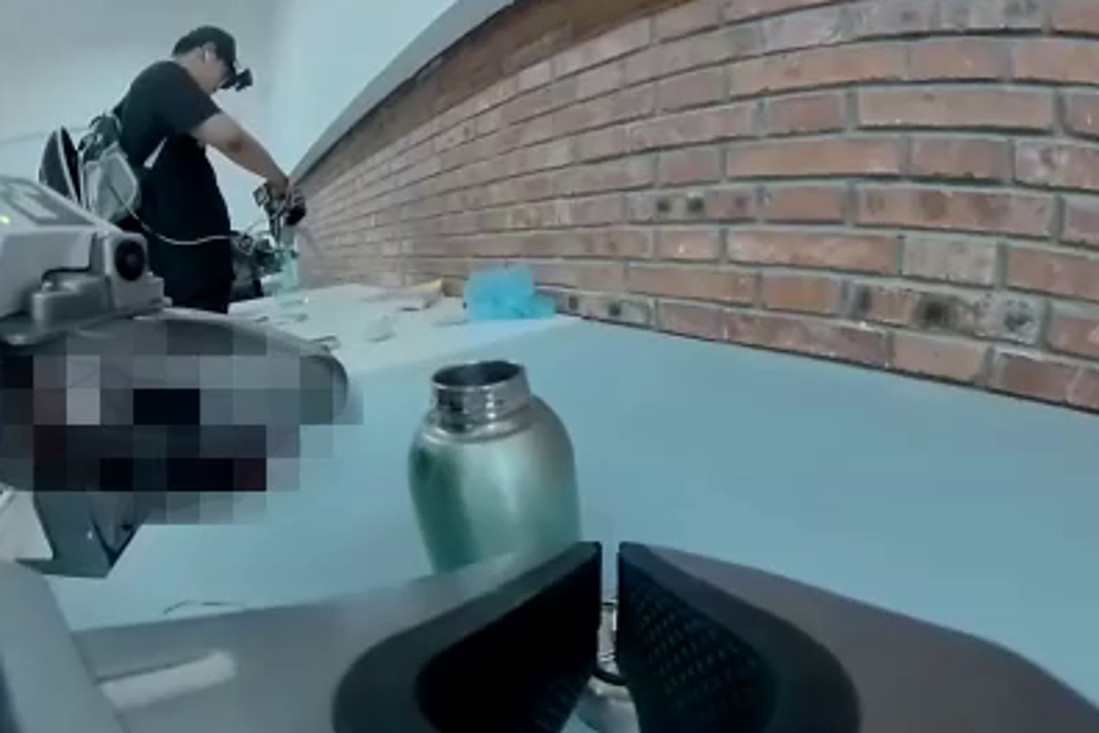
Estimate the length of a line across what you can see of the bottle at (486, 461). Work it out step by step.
Actual size ≈ 6.2 cm
Endpoints: (408, 474), (569, 448)
Apparent size = sqrt((569 - 408)^2 + (474 - 448)^2) = 163 px
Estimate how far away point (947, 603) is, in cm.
16.0
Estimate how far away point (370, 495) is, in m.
0.27
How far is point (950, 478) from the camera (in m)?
0.26
